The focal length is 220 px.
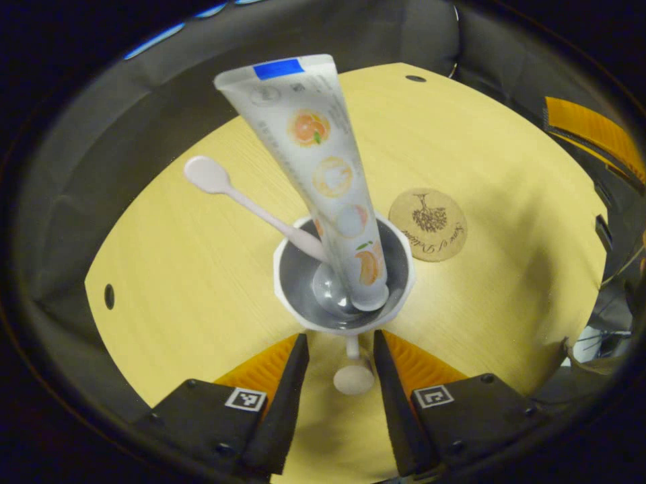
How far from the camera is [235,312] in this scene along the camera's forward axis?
0.745ft

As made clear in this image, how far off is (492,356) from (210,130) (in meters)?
0.655

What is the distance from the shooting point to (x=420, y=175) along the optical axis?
0.816 ft

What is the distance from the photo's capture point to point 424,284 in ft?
0.691

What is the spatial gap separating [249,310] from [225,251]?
0.091 meters

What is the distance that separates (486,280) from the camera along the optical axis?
0.198 metres

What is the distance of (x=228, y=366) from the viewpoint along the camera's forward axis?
206mm

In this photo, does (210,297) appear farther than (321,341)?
Yes

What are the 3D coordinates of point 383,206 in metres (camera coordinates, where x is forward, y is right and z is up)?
(0.243, 0.072, 0.048)

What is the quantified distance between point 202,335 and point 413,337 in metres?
0.259

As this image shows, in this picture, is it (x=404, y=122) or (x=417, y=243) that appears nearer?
(x=417, y=243)

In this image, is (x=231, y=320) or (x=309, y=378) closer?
(x=309, y=378)

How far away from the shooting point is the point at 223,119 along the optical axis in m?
0.342

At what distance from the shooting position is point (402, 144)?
0.881ft

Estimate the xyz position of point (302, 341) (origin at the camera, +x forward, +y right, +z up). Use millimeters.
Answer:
(136, -15, -80)

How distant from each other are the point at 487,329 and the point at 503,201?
20.4 centimetres

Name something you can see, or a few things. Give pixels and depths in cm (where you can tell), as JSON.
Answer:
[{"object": "toothpaste tube", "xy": [319, 161]}, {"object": "coaster", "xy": [428, 224], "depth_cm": 22.4}, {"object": "toothbrush", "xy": [252, 202]}, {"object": "white cup", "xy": [344, 279]}]

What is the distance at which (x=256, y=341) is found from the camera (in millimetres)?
214
